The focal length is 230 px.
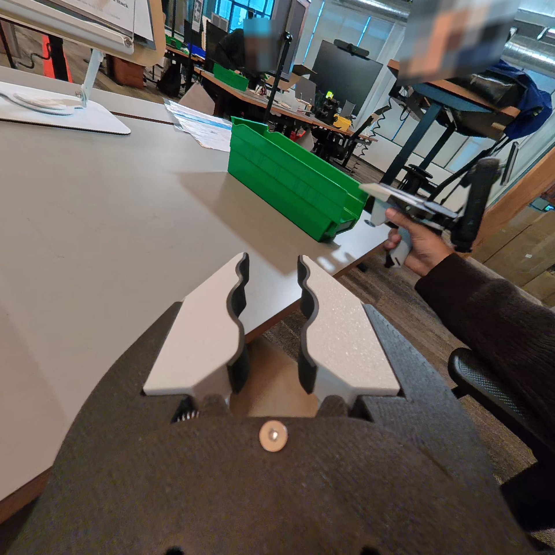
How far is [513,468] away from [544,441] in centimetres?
138.5

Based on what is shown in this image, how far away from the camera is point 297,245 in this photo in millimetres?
392

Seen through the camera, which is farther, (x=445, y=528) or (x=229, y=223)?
(x=229, y=223)

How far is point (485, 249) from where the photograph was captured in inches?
139.12

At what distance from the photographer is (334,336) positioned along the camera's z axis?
0.259 ft

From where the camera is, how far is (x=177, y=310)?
0.293 feet

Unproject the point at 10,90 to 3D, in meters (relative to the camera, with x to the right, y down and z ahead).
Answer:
(-0.450, -0.315, 0.393)

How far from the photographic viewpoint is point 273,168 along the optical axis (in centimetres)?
43.0

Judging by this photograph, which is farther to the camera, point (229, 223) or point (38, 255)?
point (229, 223)

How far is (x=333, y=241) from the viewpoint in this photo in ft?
1.501

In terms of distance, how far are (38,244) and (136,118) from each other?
0.489m

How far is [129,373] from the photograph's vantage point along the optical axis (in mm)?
67

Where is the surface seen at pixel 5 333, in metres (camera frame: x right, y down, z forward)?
(-0.182, 0.037, 0.156)

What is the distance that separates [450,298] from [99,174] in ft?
1.809

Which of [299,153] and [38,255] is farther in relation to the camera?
[299,153]

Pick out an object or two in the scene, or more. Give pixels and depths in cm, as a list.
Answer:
- white stand [75,117]: 41.7 cm
- nested green bins [288,180]: 42.0 cm
- grey table [120,210]: 28.9 cm
- office chair [480,390]: 28.2 cm

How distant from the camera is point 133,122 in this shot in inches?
20.15

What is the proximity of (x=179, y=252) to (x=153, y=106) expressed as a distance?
0.643 metres
